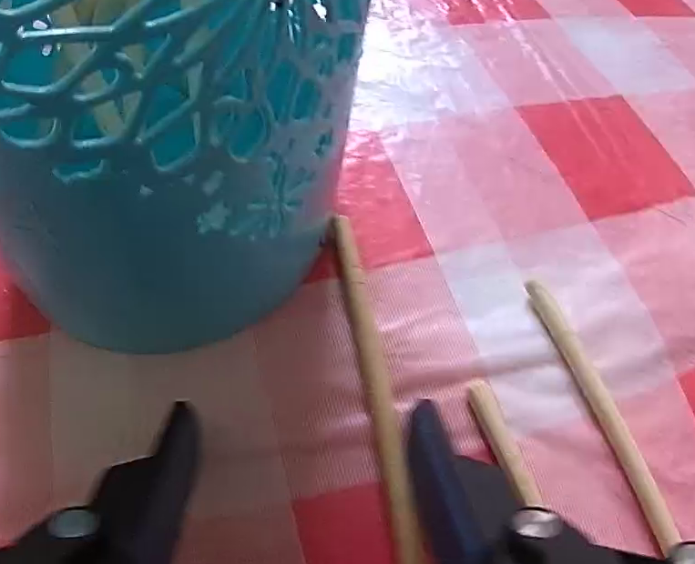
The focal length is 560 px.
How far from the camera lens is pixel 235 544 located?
112 mm

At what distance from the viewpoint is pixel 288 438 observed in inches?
4.99

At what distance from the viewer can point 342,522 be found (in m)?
0.12

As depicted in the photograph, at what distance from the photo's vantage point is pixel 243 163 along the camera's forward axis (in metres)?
0.09

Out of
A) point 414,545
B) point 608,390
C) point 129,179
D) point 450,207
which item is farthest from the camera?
point 450,207

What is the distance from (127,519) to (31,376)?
71 mm

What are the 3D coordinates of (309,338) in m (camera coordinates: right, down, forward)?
(-0.010, 0.014, 0.142)

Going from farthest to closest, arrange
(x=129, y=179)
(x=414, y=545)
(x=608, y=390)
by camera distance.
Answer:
(x=608, y=390)
(x=414, y=545)
(x=129, y=179)

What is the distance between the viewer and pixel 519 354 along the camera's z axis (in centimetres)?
14.0

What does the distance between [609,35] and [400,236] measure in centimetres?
16.6

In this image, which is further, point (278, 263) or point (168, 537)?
point (278, 263)

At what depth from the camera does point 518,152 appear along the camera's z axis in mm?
181

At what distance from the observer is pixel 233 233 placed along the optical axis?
108 mm

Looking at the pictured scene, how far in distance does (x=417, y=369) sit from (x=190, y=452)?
0.191 ft

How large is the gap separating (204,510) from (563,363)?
0.315 ft

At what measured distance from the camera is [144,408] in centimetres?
12.8

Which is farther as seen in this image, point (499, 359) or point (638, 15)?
point (638, 15)

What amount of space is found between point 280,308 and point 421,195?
0.06m

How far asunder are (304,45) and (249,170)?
24 mm

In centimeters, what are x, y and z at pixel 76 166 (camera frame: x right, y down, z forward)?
(-4.0, -1.7, 7.5)

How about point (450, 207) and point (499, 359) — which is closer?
point (499, 359)

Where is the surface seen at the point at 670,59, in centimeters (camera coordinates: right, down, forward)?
(15.8, -10.5, 22.2)

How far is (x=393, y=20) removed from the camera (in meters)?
0.23
